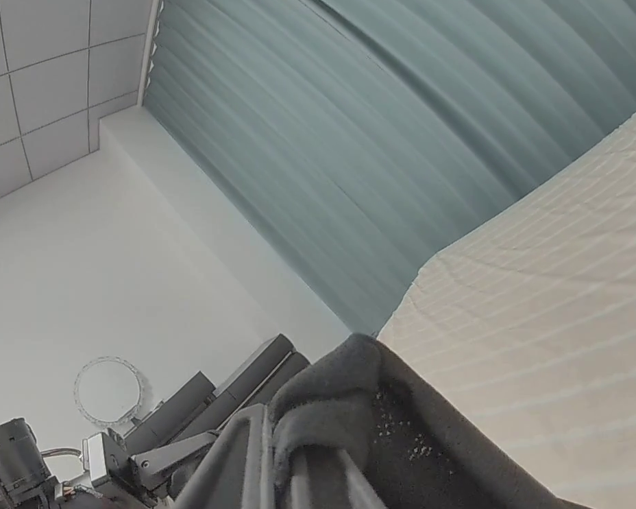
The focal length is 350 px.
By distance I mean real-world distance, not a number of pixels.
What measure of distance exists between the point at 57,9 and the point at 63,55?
0.367 metres

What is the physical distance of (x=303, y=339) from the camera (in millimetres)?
2690

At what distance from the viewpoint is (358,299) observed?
2682 millimetres

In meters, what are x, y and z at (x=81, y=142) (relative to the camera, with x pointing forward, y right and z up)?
(2.639, -2.106, 0.988)

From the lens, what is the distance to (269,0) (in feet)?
5.552

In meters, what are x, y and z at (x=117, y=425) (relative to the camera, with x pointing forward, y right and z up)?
(2.078, -1.332, -1.207)

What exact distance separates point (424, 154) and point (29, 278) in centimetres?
288.6

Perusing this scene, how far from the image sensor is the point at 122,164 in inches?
108.69

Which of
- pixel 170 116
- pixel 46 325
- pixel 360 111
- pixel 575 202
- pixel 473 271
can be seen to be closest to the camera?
pixel 575 202

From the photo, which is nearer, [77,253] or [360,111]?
[360,111]

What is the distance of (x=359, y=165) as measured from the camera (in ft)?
6.670

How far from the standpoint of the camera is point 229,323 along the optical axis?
2.818 meters

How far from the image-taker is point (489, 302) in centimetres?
90.9

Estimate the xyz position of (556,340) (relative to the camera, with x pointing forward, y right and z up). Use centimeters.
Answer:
(58.5, 43.4, -15.9)

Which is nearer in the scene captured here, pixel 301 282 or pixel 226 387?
pixel 226 387

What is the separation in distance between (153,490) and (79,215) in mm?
3029

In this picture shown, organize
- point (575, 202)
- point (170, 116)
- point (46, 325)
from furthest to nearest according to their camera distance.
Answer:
1. point (170, 116)
2. point (46, 325)
3. point (575, 202)

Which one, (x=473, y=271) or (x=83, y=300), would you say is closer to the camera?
(x=473, y=271)

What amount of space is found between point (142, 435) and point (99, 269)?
134.3cm

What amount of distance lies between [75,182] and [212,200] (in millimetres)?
1301

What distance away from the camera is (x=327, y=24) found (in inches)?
63.60

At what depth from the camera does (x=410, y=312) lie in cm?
133.5

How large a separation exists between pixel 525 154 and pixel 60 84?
116.63 inches
